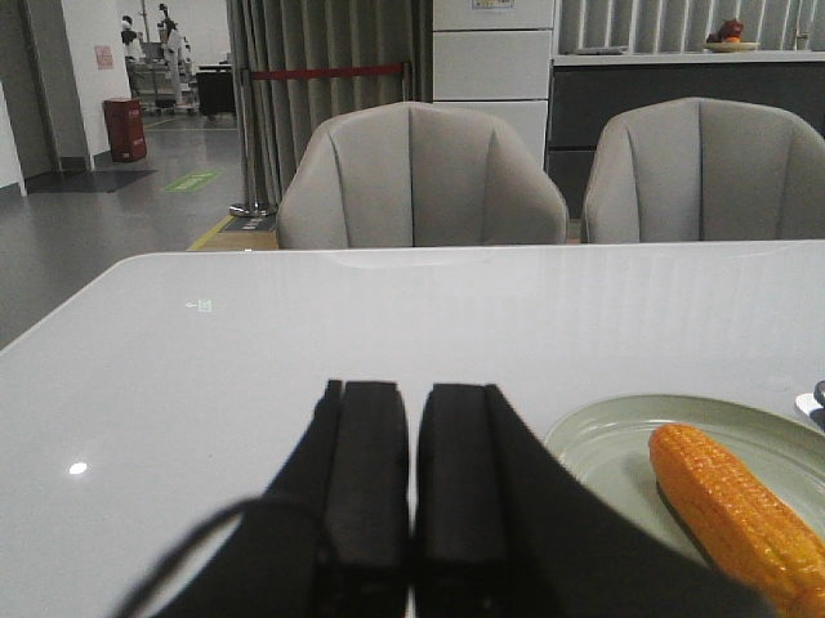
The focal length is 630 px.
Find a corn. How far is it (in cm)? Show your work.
Pixel: (745, 528)
Endpoints: (709, 555), (770, 492)
Size in the image = √((770 - 709)² + (555 - 492)²) = 88 px
True size ≈ 4.4 cm
Distance = focal length × true size / size in the image = 630 × 4.4 / 88 = 31.5 cm
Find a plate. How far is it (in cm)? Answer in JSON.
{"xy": [600, 440], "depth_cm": 42.3}
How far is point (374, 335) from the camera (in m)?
0.632
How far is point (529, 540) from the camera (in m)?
0.069
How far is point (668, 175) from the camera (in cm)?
115.6
